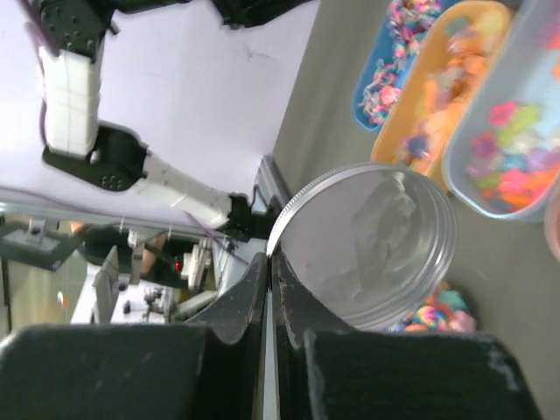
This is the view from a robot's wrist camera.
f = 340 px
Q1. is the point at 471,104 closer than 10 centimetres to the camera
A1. no

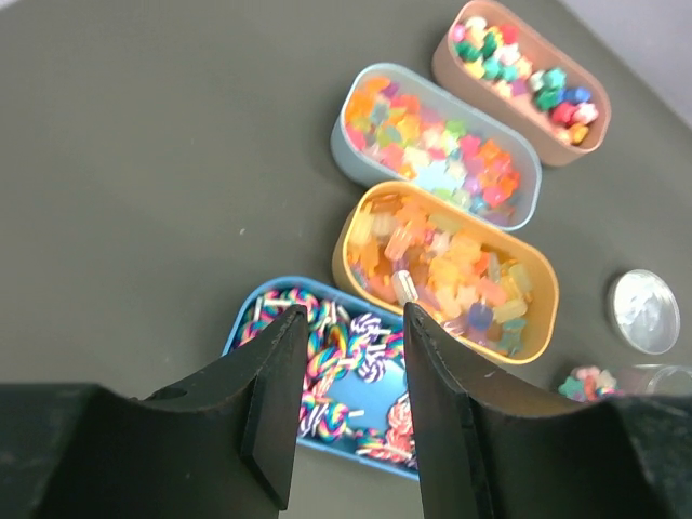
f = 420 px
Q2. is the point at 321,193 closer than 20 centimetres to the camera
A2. no

